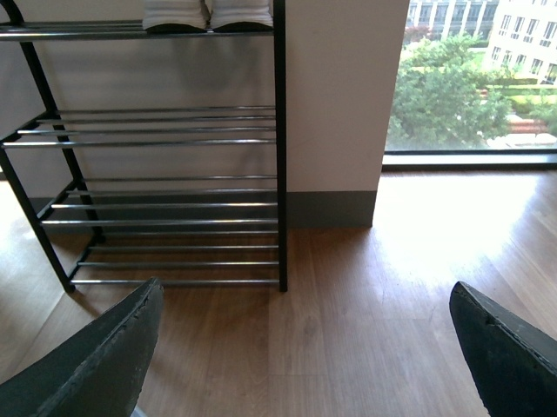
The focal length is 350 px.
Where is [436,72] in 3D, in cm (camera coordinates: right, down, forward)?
(53.8, -47.9, 117.3)

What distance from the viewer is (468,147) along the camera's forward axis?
4.342ft

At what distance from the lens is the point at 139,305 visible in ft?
0.275

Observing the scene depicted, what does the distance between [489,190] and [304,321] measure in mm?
880

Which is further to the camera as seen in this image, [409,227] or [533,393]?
[409,227]

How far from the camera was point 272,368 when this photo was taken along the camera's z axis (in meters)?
0.649

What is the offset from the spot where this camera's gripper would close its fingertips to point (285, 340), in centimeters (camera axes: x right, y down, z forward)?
(0.5, 23.7, 59.7)

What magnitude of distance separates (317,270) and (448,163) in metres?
0.765

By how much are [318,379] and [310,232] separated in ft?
1.451

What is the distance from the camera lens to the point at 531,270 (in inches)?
33.71

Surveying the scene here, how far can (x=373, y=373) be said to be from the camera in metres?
0.636

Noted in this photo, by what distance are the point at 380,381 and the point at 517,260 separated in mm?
541

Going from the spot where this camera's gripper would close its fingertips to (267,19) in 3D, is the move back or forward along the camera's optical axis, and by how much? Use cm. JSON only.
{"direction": "forward", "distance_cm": 41.6}

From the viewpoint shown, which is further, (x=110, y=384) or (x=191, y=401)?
(x=191, y=401)

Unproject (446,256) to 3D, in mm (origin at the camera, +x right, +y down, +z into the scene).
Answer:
(437, 115, 900)

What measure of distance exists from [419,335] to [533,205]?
736mm

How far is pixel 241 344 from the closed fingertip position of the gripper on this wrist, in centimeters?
64.7

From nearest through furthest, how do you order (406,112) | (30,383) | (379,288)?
(30,383)
(379,288)
(406,112)

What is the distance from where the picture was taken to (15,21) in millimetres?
650

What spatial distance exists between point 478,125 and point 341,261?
83.3cm

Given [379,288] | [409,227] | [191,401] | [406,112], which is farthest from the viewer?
[406,112]

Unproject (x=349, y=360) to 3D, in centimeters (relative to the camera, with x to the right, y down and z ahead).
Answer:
(13.5, 28.4, 65.8)

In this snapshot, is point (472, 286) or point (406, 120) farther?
point (406, 120)

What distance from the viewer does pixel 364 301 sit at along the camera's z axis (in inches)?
30.61

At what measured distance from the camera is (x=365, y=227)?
101.0 centimetres

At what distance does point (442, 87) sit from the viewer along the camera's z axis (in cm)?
120.0

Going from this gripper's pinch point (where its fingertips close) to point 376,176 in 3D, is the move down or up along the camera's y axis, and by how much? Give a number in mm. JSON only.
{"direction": "up", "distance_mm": 116}
